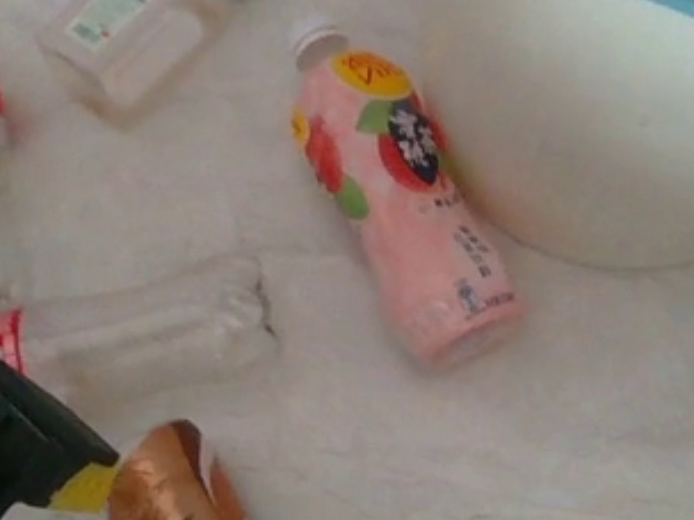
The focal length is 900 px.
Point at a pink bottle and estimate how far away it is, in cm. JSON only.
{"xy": [366, 133], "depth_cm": 44.9}
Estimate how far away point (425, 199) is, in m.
0.442
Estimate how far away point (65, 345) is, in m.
0.425
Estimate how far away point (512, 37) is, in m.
0.332
